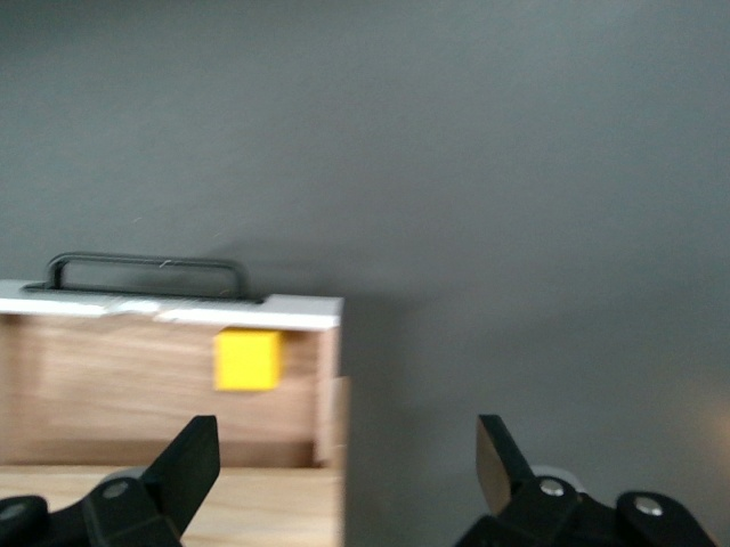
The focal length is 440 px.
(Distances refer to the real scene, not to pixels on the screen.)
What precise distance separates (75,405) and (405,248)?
1.219ft

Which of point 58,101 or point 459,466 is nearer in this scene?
point 58,101

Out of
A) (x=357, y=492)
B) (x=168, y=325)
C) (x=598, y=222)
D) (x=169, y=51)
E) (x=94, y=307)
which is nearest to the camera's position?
(x=94, y=307)

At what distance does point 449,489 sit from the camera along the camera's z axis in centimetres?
57.9

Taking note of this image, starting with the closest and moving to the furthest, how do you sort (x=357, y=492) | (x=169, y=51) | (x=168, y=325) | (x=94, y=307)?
1. (x=94, y=307)
2. (x=168, y=325)
3. (x=169, y=51)
4. (x=357, y=492)

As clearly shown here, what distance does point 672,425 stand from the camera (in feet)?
1.896

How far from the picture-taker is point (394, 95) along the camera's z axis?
19.49 inches

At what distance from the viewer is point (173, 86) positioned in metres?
0.483

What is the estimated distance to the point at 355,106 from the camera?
1.625 ft

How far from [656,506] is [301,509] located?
0.312 m

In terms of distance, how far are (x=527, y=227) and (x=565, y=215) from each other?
48mm

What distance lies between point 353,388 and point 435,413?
110mm

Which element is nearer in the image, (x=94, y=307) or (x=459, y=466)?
(x=94, y=307)

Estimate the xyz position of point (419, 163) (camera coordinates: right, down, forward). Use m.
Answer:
(0.059, -0.129, 0.509)

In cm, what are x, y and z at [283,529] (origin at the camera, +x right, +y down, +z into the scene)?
(-6.8, 20.3, 35.0)

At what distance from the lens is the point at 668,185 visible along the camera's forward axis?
52.6 cm

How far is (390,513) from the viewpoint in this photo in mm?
581

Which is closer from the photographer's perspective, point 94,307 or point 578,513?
point 578,513

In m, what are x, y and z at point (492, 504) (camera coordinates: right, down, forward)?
(0.036, 0.067, 0.129)

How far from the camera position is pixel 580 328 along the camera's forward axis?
550 millimetres

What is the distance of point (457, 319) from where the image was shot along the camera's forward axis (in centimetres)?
54.2

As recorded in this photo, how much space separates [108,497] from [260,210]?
16.97 inches

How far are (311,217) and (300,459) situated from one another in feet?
0.857
